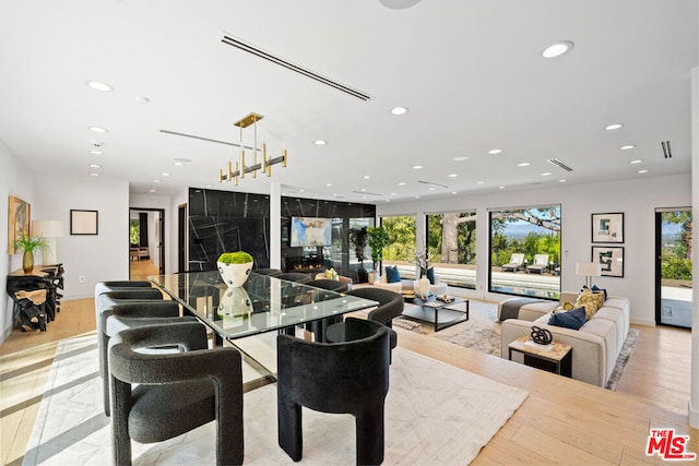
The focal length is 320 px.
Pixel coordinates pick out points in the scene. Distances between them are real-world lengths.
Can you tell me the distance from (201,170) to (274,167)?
134cm

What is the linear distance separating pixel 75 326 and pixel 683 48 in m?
6.98

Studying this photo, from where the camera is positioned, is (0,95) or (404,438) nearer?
(404,438)

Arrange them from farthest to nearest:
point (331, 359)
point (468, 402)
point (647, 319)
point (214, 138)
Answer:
point (647, 319)
point (214, 138)
point (468, 402)
point (331, 359)

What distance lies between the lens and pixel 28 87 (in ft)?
7.78

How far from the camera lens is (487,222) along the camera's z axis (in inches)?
315

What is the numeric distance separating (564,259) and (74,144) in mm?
8665

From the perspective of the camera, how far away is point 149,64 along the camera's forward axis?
2.04m

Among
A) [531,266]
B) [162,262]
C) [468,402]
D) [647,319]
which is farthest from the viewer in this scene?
[162,262]

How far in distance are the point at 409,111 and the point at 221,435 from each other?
271 centimetres

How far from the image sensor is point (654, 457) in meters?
1.87

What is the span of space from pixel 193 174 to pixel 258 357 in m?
3.83

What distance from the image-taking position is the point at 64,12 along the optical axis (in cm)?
156

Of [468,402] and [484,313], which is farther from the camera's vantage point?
[484,313]

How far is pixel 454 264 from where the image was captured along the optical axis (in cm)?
884

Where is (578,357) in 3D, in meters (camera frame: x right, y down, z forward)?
(2.37, 1.29, 3.27)

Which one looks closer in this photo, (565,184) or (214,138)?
(214,138)

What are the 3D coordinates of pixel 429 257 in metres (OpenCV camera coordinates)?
(2.33, 0.70, 9.15)

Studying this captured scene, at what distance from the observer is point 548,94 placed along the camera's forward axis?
7.93ft

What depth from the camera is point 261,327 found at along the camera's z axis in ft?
6.14

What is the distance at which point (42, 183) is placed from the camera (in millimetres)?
5992

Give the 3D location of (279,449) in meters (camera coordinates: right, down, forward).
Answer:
(-0.43, 1.31, 1.92)

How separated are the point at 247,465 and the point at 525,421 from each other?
186cm
